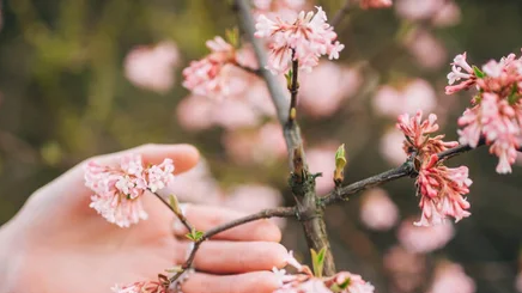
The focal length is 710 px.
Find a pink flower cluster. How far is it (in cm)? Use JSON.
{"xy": [501, 104], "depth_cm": 38.0}
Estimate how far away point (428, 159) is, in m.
0.413
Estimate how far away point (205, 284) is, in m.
0.529
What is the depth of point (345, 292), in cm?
39.5
